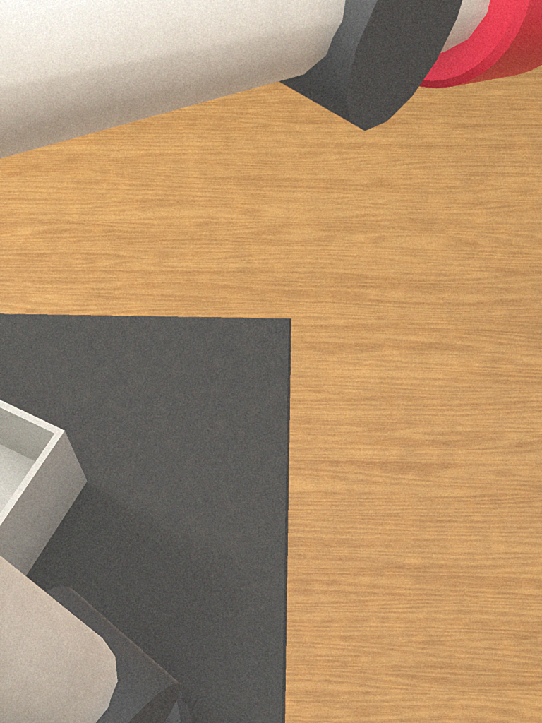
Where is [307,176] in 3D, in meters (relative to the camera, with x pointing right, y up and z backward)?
(0.077, 0.389, -1.975)

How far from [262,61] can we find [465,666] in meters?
1.387

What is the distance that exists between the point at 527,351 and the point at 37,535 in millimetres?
1341

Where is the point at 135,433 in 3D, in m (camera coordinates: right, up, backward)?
(-0.092, -0.049, -0.632)

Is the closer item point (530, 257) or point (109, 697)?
point (109, 697)

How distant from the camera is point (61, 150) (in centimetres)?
201.8

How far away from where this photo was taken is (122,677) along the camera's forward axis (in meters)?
0.395

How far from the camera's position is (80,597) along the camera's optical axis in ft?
1.428

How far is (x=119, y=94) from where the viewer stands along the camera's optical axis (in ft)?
0.605

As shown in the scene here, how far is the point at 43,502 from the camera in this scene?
1.848ft

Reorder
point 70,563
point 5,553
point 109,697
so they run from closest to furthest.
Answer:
point 109,697, point 5,553, point 70,563

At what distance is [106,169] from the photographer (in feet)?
6.526

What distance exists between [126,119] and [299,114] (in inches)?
76.04

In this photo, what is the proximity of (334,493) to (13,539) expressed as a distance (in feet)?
3.634

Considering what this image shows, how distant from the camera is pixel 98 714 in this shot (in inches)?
14.89

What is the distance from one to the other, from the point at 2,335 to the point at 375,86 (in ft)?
1.496

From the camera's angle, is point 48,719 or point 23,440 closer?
point 48,719

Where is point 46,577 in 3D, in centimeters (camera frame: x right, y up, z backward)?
(-14.0, -13.4, -58.3)

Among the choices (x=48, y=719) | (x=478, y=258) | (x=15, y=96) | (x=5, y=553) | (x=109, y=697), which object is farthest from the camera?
(x=478, y=258)

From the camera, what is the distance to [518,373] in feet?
5.681

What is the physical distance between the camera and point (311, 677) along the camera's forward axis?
1.460m

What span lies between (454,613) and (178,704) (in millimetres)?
1077

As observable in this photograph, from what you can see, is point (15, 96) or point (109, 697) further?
point (109, 697)
